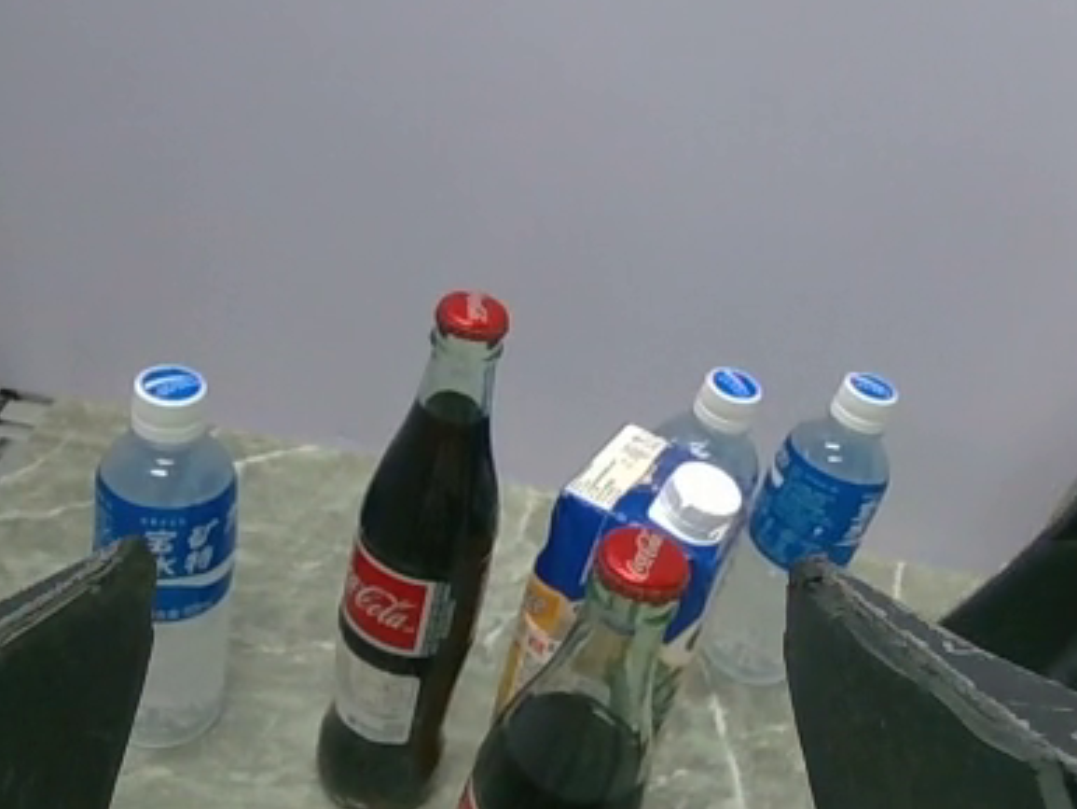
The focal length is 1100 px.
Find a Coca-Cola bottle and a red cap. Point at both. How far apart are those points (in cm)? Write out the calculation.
Coca-Cola bottle: pixel (418, 566), depth ≈ 45.4 cm
Red cap: pixel (468, 314), depth ≈ 40.9 cm
Offset across the image ≈ 10.1 cm
Depth offset = 45.4 − 40.9 = 4.5 cm
Total distance = √(offset across the image² + depth offset²) = √(10.1² + 4.5²) = 11.1 cm
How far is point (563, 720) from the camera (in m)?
0.343
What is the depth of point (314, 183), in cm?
68.1
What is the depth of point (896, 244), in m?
0.680
